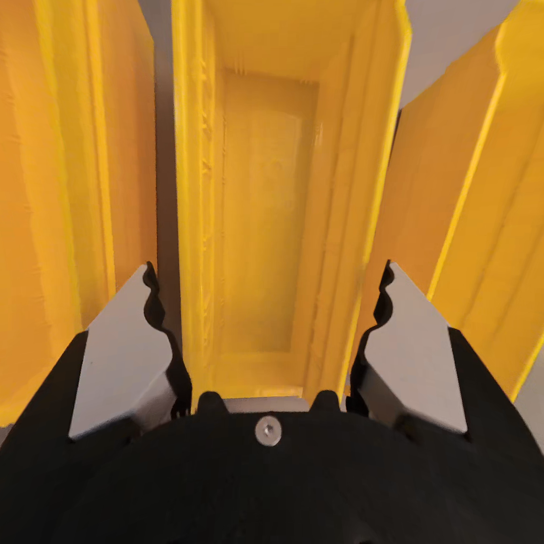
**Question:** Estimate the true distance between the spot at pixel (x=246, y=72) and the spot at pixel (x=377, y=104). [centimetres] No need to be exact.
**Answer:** I'd say 12 centimetres.

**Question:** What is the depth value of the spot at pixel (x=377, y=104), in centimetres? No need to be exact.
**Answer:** It's roughly 12 centimetres from the lens.

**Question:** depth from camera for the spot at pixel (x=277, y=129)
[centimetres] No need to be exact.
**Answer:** Depth: 20 centimetres.

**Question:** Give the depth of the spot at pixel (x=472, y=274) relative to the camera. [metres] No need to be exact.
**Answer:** Maybe 0.21 metres.

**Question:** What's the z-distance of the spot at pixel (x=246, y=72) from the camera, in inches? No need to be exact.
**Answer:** 7 inches.

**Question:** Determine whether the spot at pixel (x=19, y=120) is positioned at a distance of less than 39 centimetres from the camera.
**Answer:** yes

